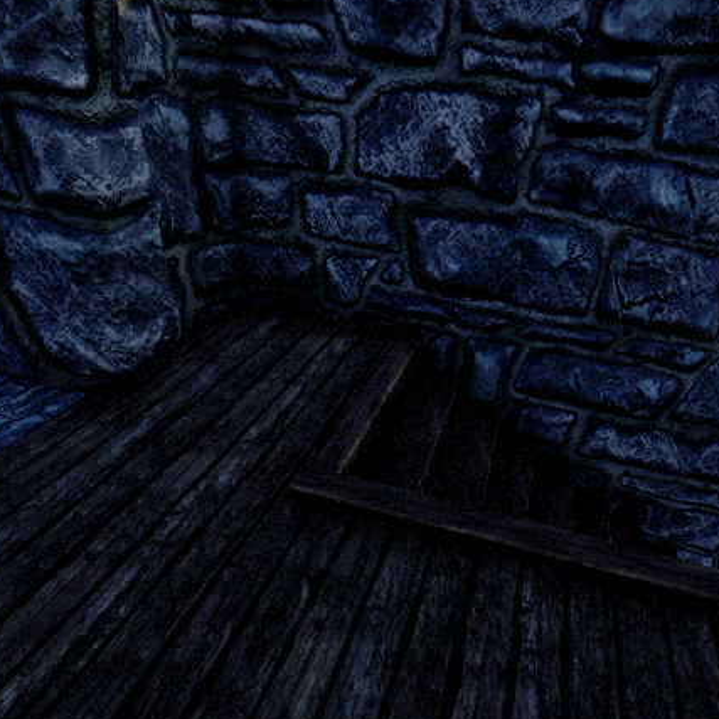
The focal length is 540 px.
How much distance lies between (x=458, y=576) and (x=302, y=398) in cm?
150

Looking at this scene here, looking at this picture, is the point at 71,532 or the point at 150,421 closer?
the point at 71,532

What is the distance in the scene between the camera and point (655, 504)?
397 centimetres

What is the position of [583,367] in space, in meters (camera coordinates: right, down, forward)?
(1.62, 0.07, 3.75)

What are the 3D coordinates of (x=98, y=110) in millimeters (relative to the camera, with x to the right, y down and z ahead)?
(-1095, -1042, 2559)

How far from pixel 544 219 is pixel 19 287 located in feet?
9.77

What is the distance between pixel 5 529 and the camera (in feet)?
7.24

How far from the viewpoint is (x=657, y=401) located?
3.66 m

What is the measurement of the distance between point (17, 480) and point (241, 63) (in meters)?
2.75

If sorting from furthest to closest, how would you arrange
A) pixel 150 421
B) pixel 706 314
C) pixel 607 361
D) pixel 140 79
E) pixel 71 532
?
pixel 607 361
pixel 706 314
pixel 140 79
pixel 150 421
pixel 71 532

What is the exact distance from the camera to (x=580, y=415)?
3.89 m

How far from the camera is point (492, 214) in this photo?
356cm

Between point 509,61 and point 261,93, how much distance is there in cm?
156

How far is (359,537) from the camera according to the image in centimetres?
223

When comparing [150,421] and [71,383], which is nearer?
[150,421]

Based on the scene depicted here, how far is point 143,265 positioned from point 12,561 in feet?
5.08

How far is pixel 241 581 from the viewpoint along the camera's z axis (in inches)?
79.0

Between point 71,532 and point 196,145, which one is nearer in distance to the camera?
point 71,532

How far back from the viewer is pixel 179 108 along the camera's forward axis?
3.46 m

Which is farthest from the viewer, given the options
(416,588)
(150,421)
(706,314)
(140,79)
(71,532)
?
(706,314)

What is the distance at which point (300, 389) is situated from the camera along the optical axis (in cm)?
329

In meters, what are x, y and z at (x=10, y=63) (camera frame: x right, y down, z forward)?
(-1.36, -1.15, 2.42)

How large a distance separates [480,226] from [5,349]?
9.48ft
